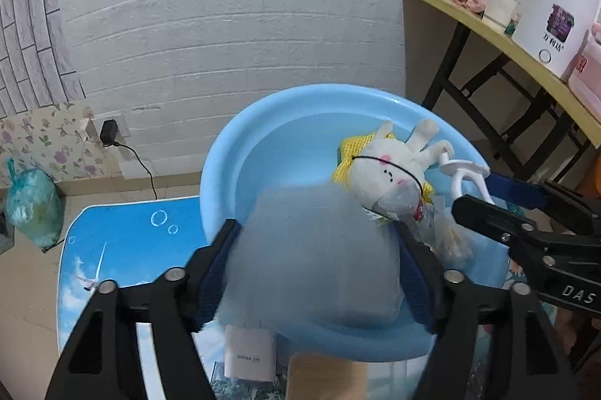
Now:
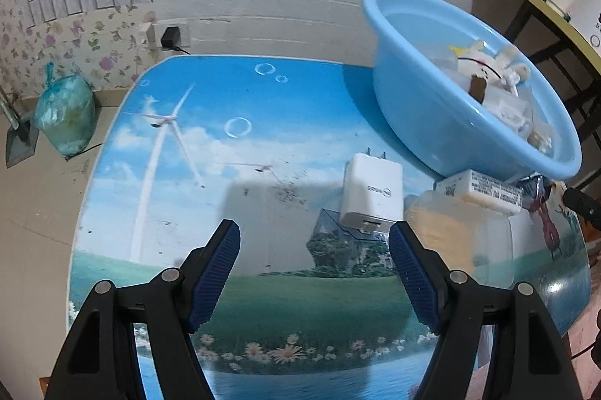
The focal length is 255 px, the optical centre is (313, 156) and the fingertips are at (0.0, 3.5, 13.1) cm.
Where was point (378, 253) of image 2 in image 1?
[266, 392]
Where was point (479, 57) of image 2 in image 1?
[383, 151]
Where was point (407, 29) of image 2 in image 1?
[290, 139]
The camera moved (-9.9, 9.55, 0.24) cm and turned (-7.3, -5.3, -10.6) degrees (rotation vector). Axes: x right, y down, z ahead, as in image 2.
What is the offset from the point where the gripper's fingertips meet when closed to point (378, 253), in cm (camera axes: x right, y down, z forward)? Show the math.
Same point in image 1: (266, 392)
Lens distortion: too large to triangulate
Depth by eye ≈ 15.8 cm
Right of the camera ≈ 4.4 cm
Down from the camera ≈ 6.5 cm
From the fingertips = (right, down, depth) − fingertips = (4.4, 6.5, 15.8) − (0.0, 3.5, 13.1) = (4.4, 3.0, 2.7) cm
Is that point where the fingertips would close? no
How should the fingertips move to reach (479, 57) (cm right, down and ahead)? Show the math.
Same point in image 1: (383, 151)
Lens distortion: too large to triangulate
Depth by eye ≈ 23.5 cm
Right of the camera ≈ 19.4 cm
Down from the camera ≈ -11.6 cm
From the fingertips = (right, down, depth) − fingertips = (19.4, -11.6, 23.5) − (0.0, 3.5, 13.1) = (19.4, -15.1, 10.4) cm
Is that point where the fingertips would close? no
